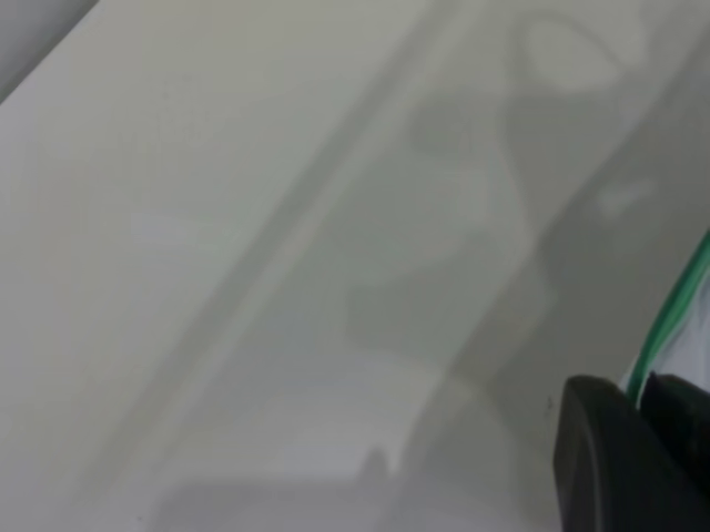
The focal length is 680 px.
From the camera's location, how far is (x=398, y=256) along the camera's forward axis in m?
0.28

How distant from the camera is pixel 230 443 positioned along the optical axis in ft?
0.83

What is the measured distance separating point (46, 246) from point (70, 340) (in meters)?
0.04

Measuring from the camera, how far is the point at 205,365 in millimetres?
265

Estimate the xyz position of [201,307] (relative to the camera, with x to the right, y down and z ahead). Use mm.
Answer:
(-64, 13, 271)

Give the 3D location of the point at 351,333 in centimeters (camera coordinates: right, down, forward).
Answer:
(-0.5, 2.3, 26.7)

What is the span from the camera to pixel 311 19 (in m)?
0.30

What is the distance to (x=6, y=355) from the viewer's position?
0.860 feet

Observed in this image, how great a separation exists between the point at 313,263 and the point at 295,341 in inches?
1.31

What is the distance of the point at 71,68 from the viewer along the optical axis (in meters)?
0.29

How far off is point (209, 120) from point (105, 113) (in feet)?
0.14

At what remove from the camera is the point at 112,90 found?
0.29 metres

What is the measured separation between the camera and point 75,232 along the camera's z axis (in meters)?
0.28

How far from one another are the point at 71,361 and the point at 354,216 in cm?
12.4

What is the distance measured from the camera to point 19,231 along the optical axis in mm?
276

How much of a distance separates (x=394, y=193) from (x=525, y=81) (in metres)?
0.08

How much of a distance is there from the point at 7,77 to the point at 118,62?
0.167ft

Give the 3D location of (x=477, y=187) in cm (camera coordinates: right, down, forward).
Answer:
(4.8, -3.6, 28.3)
